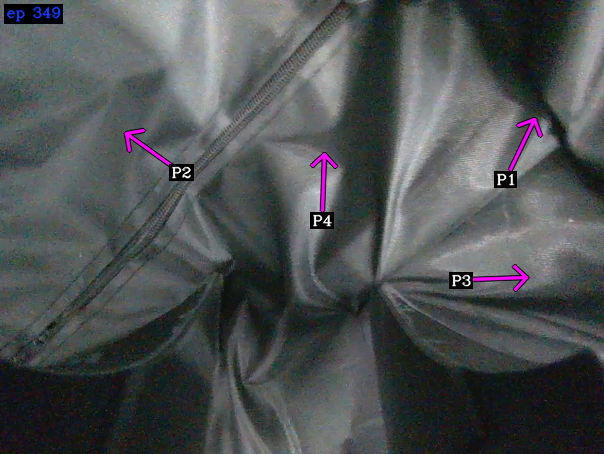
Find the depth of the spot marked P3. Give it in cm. ~12.6cm
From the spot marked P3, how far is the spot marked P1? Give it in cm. ~5.2cm
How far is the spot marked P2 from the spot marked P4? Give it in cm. ~6.5cm
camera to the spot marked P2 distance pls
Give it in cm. ~11.9cm
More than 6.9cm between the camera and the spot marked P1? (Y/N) Y
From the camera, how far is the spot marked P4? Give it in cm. ~11.9cm
